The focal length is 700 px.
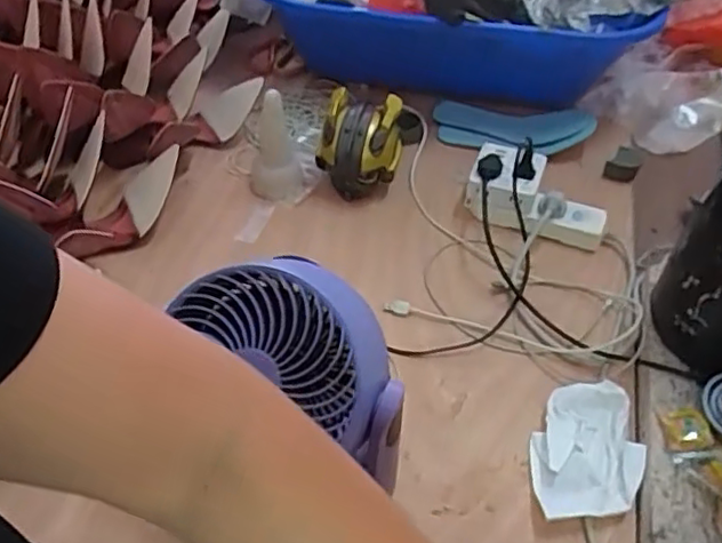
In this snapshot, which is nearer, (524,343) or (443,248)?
(524,343)

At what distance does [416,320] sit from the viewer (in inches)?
31.35

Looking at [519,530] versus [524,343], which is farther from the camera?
[524,343]

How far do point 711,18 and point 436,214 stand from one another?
0.63 metres

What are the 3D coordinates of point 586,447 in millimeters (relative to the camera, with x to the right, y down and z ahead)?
(219, 171, 675)

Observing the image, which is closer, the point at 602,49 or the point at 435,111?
the point at 602,49

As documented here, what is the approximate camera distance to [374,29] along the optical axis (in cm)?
95.1

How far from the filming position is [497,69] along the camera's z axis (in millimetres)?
984

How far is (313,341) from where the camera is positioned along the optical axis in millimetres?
510

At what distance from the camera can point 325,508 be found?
0.33 meters

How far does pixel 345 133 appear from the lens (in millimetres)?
872

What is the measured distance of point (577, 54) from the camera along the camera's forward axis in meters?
0.93

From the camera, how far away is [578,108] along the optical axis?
40.81 inches

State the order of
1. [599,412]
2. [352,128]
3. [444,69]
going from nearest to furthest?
[599,412] → [352,128] → [444,69]

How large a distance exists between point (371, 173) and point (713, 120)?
587 millimetres

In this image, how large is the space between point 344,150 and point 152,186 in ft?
0.82

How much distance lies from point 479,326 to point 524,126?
369 mm

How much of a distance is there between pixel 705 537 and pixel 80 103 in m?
0.82

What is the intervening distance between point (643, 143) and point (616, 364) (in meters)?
0.47

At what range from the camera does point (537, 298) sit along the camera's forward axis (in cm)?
81.9

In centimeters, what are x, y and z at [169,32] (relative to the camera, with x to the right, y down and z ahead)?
(-29.8, -37.1, 109.1)

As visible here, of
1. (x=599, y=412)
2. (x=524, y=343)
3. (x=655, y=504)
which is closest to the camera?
(x=655, y=504)

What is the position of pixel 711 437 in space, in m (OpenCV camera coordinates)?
(0.321, 0.152, 0.638)
